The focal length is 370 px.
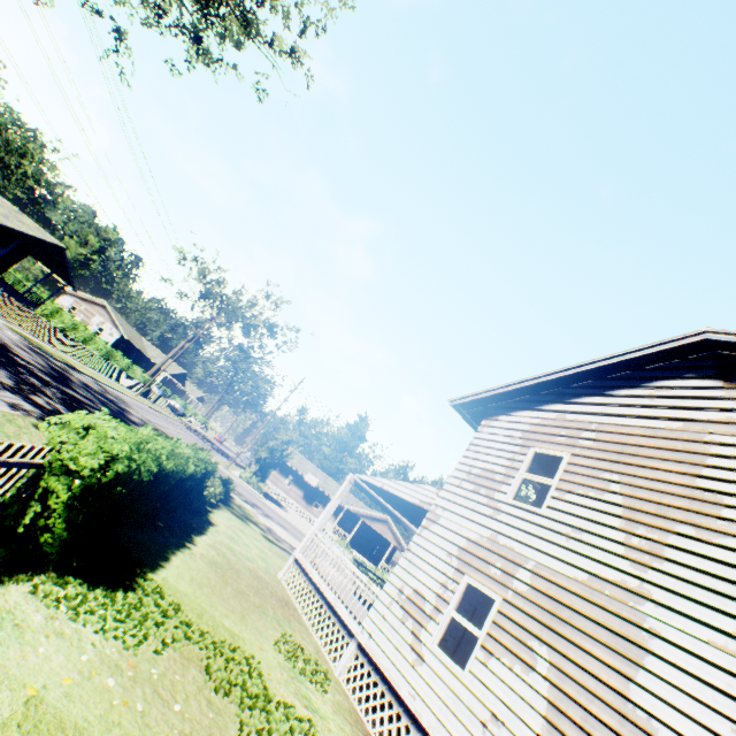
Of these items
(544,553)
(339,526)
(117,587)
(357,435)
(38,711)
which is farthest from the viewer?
(357,435)

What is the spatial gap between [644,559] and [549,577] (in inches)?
64.9

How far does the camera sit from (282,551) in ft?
59.4

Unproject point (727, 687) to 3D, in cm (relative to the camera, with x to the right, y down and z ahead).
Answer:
(455, 404, 466)

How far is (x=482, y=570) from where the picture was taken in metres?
8.02

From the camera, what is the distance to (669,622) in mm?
5438

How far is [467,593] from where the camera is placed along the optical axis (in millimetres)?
10688

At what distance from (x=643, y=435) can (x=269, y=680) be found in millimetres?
8582

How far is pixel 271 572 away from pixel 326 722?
23.9 feet

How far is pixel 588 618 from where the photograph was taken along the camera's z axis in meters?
6.15

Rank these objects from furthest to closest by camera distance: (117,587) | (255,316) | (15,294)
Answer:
(255,316) > (15,294) > (117,587)

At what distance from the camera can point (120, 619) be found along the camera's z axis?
197 inches

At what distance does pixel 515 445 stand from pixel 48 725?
953 cm

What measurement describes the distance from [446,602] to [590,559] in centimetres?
316

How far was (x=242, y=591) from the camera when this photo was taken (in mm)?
9320

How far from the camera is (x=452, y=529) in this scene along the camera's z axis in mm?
9359

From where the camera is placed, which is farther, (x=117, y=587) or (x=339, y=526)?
(x=339, y=526)

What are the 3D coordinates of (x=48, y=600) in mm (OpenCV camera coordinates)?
(-3804, 2776, 4387)

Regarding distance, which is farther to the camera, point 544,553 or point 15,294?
point 15,294

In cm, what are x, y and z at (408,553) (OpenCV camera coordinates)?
(109, 494, 979)

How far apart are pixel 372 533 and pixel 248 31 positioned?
169 ft

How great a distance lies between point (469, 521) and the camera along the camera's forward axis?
30.1 feet

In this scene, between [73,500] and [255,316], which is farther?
[255,316]
